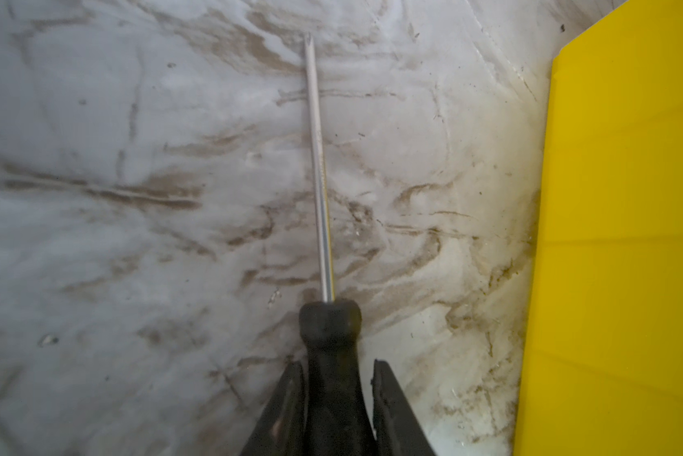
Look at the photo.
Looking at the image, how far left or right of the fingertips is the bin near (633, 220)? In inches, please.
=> right by 4.1
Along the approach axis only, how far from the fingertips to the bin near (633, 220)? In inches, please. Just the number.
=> 0.9
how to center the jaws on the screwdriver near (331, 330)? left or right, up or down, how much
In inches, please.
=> left by 0.1, up by 0.6
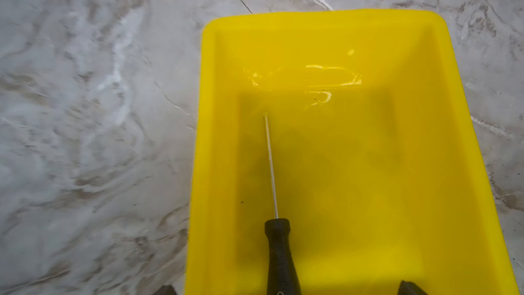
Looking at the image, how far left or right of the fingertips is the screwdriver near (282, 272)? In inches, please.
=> left by 0.2
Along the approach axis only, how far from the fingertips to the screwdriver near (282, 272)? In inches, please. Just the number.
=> 2.2
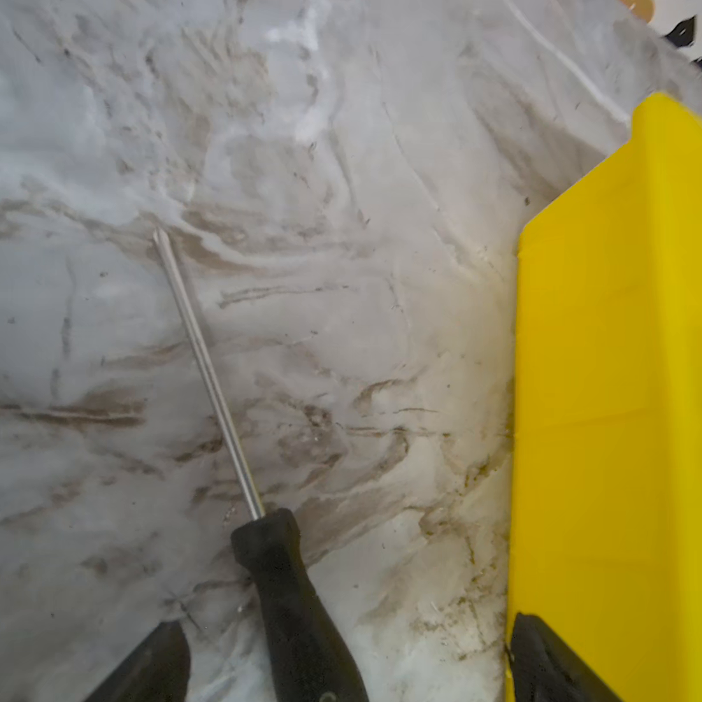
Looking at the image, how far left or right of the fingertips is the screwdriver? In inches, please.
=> left by 0.9
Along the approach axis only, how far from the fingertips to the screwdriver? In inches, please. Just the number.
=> 1.3
